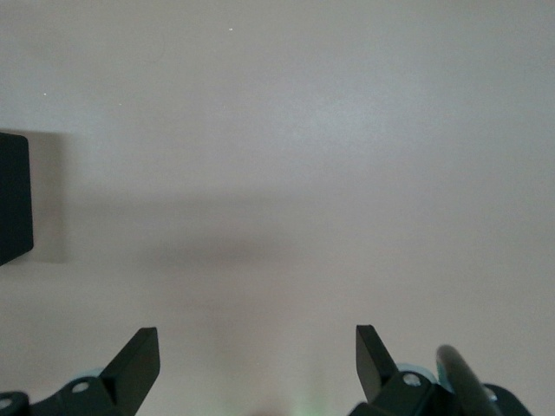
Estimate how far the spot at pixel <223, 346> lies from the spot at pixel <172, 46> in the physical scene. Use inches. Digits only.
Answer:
23.0
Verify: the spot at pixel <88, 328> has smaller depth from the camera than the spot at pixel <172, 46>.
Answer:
No.
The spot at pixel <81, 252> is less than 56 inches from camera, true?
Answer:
Yes.
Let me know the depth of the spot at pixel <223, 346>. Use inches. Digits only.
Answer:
27.1
